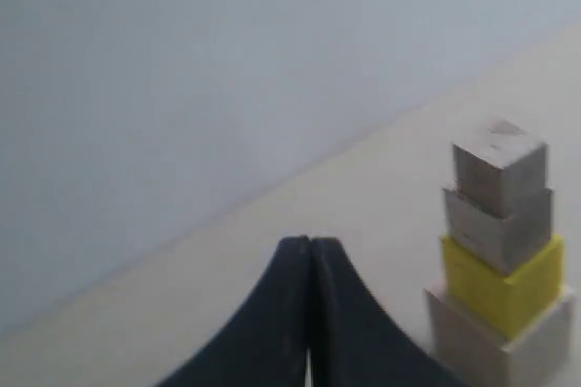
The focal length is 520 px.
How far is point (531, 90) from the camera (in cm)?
76.6
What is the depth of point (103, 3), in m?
0.471
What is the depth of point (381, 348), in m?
0.074
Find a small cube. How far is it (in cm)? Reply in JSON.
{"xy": [506, 369], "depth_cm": 38.6}
